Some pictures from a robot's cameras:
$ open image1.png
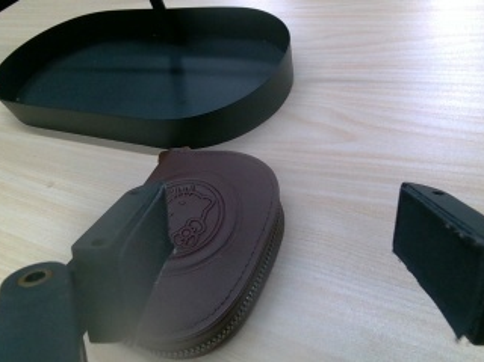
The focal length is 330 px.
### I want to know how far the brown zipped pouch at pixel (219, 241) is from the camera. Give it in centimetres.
15.7 cm

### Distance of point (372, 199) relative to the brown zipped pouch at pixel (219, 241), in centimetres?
9.1 cm

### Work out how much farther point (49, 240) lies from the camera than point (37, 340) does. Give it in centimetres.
16.5 cm

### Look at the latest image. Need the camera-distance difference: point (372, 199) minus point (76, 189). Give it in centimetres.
-5.5 cm

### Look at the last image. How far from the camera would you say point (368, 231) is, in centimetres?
17.4 cm

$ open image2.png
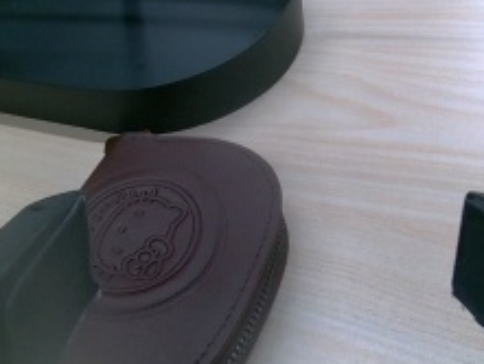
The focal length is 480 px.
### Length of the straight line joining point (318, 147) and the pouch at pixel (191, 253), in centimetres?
8.5 cm

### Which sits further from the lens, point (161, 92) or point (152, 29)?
Point (152, 29)

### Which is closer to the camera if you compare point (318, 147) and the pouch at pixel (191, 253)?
The pouch at pixel (191, 253)

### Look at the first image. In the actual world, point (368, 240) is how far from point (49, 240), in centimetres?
19.6 cm

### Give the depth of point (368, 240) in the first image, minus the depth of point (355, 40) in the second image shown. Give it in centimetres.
-8.6 cm

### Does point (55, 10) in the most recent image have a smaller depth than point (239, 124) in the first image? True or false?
False

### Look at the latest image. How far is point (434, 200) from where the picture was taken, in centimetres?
18.8 cm

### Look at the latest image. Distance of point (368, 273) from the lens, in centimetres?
17.4 cm

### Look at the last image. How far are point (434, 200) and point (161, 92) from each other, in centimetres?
12.6 cm

